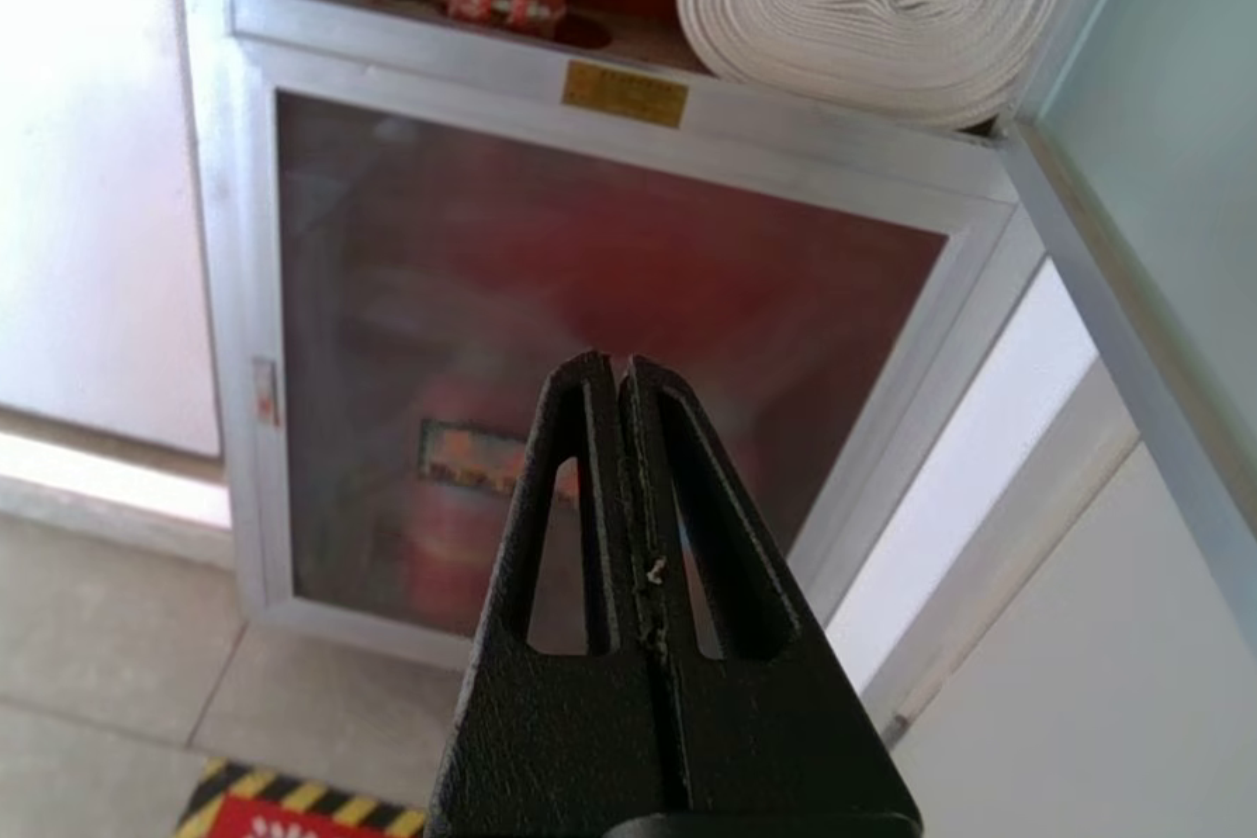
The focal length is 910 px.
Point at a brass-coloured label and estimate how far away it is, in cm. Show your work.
Pixel: (620, 93)
Edges: (565, 80), (683, 106)
Size in pixels = √((683 − 565)² + (106 − 80)²) = 121 px
True size ≈ 9.2 cm
Depth = focal length × true size ÷ size in pixels = 910 × 9.2 ÷ 121 = 69.2 cm
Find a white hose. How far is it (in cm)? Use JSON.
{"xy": [869, 4], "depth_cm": 66.1}
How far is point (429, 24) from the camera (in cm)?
68.8
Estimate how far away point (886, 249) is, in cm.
73.2
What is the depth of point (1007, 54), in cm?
65.6
